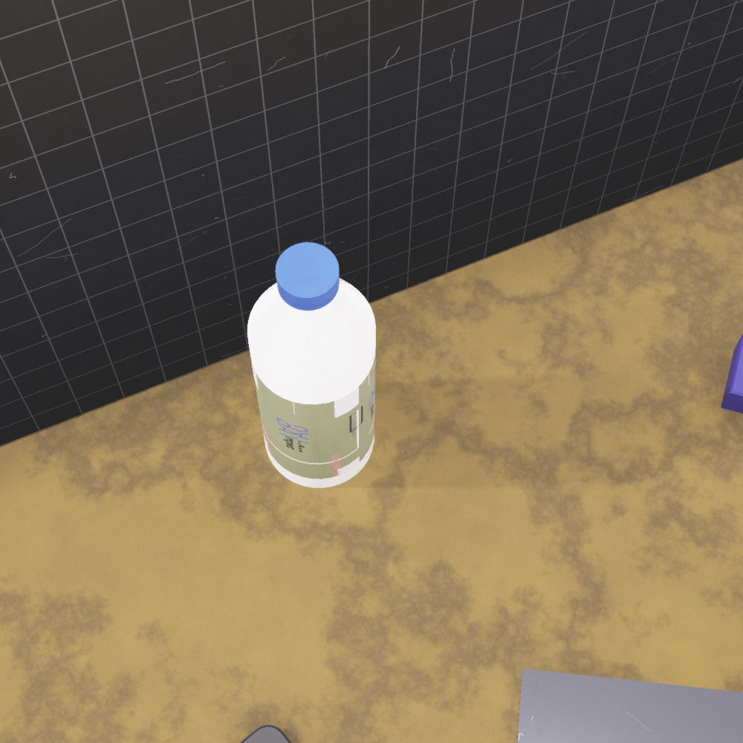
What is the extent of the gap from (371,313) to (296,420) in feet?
0.238

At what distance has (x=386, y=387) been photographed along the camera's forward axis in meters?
0.886

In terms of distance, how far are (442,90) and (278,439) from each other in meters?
0.280

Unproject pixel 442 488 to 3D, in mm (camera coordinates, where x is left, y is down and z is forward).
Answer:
(-42, 69, 859)

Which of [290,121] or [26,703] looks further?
[290,121]

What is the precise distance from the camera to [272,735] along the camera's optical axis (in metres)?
0.790

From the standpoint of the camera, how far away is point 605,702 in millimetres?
805

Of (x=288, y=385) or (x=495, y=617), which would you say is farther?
(x=495, y=617)

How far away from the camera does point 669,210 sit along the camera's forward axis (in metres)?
0.940

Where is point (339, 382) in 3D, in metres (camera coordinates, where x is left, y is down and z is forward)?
(0.016, 0.005, 0.731)

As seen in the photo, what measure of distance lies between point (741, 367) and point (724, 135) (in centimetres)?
37.7

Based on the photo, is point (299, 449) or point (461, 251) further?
point (461, 251)

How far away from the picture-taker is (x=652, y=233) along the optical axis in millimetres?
933

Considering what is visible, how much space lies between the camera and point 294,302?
0.687 meters

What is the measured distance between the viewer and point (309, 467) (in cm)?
82.9

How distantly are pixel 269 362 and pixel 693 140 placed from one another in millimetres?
567

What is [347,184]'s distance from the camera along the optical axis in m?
1.003

